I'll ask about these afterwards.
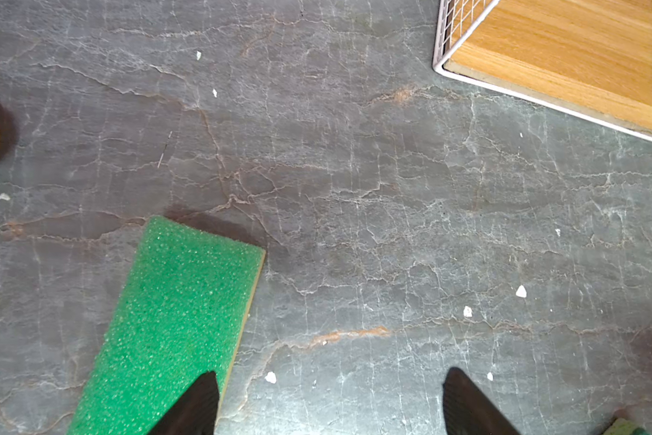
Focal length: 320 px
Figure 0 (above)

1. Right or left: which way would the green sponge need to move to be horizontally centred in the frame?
Right
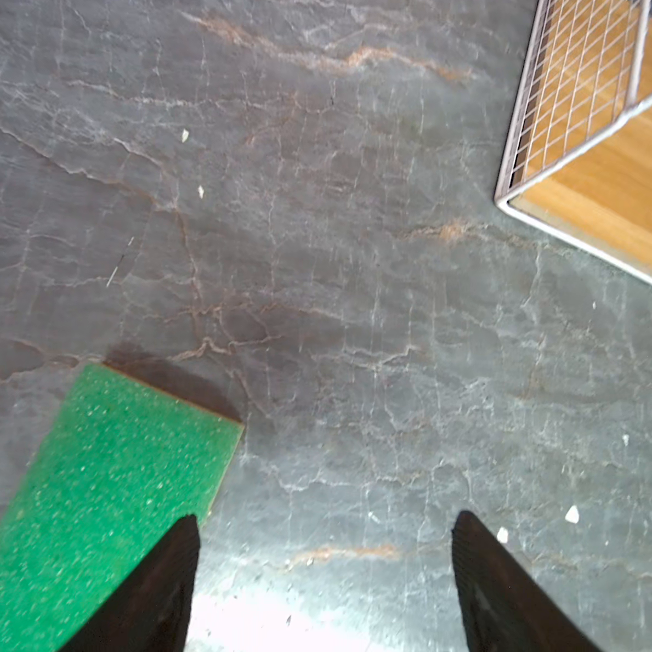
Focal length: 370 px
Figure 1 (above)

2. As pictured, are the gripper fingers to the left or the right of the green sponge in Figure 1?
Right
